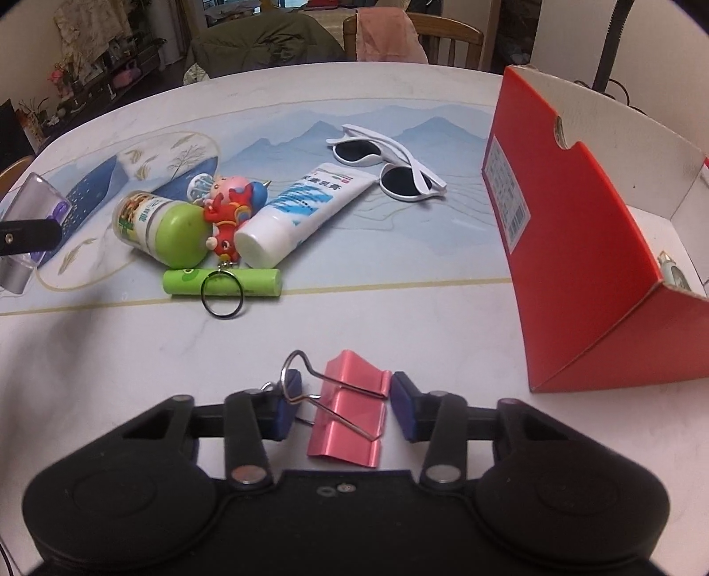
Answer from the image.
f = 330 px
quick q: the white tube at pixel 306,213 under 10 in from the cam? yes
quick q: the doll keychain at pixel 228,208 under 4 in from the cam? no
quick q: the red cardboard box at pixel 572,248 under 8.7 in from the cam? yes
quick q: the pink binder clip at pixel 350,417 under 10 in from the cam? yes
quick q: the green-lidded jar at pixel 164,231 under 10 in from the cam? yes
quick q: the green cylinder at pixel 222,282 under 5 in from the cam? no
